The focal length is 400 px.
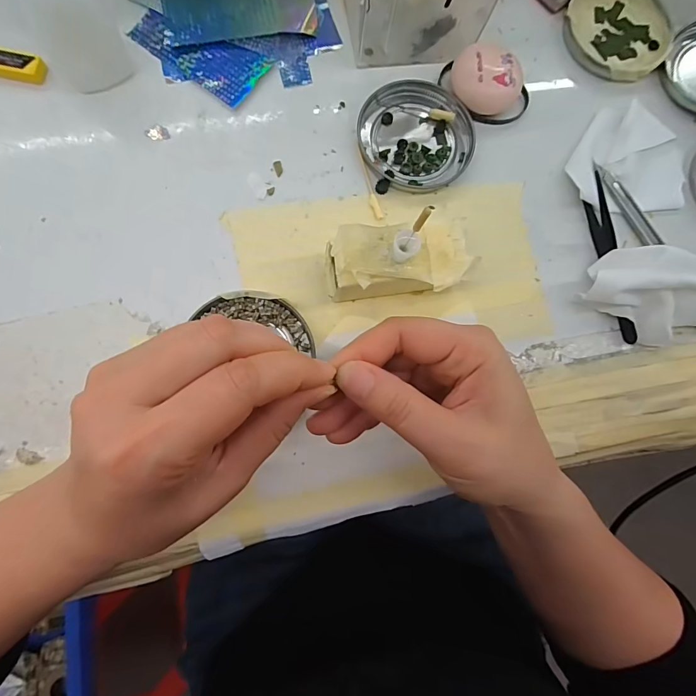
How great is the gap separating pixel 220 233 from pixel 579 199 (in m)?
0.24

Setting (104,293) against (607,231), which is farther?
(607,231)

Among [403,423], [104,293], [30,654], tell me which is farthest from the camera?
[30,654]

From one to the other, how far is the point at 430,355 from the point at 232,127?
211 mm

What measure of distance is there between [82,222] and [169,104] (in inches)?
3.86

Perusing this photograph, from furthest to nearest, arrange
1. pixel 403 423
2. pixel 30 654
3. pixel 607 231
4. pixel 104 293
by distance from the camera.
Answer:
pixel 30 654 → pixel 607 231 → pixel 104 293 → pixel 403 423

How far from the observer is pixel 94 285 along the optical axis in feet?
0.80

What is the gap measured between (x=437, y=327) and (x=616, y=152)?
0.22m

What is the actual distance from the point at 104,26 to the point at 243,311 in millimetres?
192

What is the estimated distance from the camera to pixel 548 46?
29.8 centimetres

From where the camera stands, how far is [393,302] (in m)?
0.26

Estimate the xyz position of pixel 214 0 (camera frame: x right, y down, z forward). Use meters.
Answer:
(-0.093, -0.241, 0.274)

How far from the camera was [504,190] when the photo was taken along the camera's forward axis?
0.28 meters

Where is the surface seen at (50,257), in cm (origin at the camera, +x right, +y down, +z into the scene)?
(-18.7, -5.7, 24.7)

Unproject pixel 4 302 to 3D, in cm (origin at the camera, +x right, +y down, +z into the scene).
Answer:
(-20.8, -2.8, 23.9)

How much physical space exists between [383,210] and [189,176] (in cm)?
13.0

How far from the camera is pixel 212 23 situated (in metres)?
0.27

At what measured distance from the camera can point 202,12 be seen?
0.27m

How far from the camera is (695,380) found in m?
0.26

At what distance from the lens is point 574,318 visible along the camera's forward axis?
0.876ft

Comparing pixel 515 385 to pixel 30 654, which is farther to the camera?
pixel 30 654

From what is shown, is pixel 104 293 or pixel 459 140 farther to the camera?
pixel 459 140

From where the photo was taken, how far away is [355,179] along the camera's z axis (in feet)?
0.88
